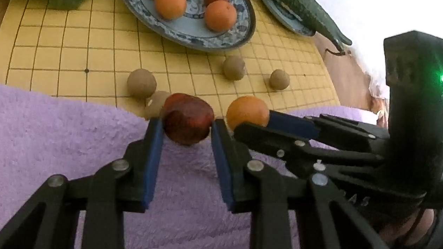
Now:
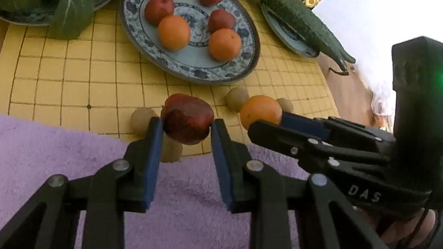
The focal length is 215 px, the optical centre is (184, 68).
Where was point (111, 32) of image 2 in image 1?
[109, 3]
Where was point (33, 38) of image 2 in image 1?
[34, 9]
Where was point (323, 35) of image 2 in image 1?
[318, 15]
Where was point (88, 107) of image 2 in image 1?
[86, 71]
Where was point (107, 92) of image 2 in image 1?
[105, 58]
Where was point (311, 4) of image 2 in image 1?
out of view
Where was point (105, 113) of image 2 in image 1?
[103, 77]
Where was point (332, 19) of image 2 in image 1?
[328, 2]
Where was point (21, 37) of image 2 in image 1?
[22, 8]
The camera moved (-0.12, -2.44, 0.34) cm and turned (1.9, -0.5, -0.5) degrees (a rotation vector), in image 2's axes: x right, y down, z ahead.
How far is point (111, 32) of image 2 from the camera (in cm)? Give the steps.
Same point in image 1: (109, 3)
Lens distortion: too large to triangulate
Depth: about 20.5 cm
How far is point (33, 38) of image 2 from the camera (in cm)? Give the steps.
Same point in image 1: (34, 9)
Lens distortion: too large to triangulate
Depth: about 16.6 cm
